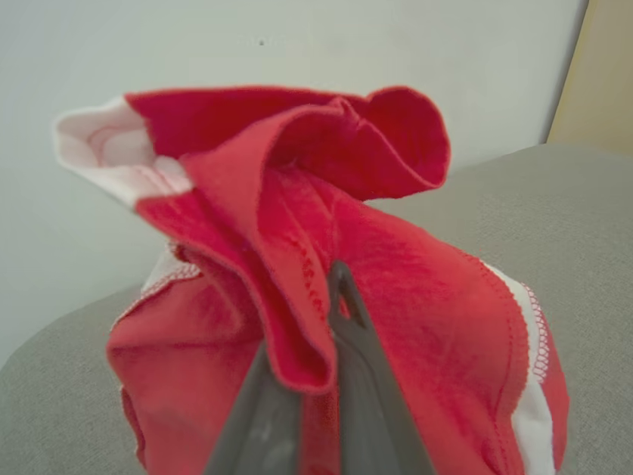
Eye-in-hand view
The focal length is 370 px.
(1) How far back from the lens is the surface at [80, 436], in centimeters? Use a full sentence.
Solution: Measured from the camera, the surface at [80, 436] is 21.1 cm away.
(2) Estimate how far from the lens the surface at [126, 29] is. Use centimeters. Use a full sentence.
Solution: The estimated depth of the surface at [126, 29] from the camera is 37.4 cm.
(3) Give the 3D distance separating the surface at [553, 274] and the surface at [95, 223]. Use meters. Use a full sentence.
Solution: The direct distance between the surface at [553, 274] and the surface at [95, 223] works out to 0.485 m.
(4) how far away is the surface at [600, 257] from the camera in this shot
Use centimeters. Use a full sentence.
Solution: The camera is separated from the surface at [600, 257] by 33.7 cm.
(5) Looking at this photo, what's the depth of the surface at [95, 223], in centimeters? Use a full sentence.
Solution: The distance from the camera to the surface at [95, 223] is 43.7 cm.
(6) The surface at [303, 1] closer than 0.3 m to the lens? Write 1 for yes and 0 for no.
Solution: 0
